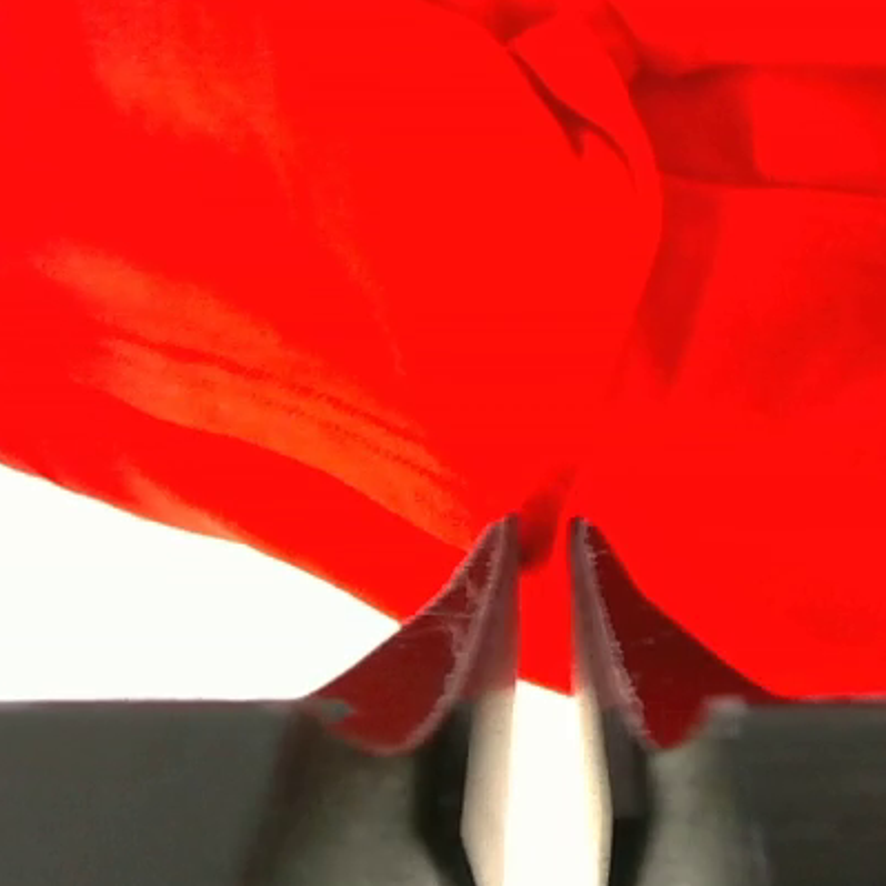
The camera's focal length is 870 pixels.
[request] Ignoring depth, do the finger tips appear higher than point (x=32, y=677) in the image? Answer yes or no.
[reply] Yes.
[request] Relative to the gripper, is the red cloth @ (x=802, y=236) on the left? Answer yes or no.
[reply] No.
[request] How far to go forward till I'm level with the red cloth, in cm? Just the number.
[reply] 3.7
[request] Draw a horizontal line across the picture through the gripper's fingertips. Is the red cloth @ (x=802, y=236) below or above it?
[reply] Above.
